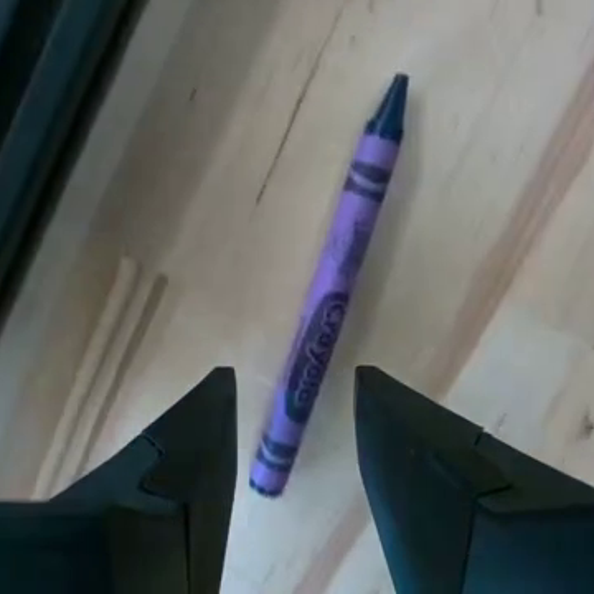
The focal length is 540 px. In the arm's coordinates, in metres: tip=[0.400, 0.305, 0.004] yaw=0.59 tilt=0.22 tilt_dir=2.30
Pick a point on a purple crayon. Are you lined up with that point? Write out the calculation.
Purple crayon: pixel (322, 314)
Going straight down, the gripper lands at: (299, 387)
Error right in the image ≈ 0.005 m
Error up in the image ≈ 0.016 m
Image right, in the arm's axes = (cos(yaw), sin(yaw)) = (cos(0.59), sin(0.59)) = (0.831, 0.556)
Image up, in the arm's axes = (-sin(yaw), cos(yaw)) = (-0.556, 0.831)
Move = error right × image right + error up × image up = 0.005 × (0.831, 0.556) + 0.016 × (-0.556, 0.831) = (-0.005, 0.016) m
Goal = tip + move = (0.400, 0.305) + (-0.005, 0.016) = (0.395, 0.321) m
Length of the move = √((-0.005)² + 0.016²) = 0.017 m
Lined up (within 0.02 m)? 0.017 < 0.02, so yes
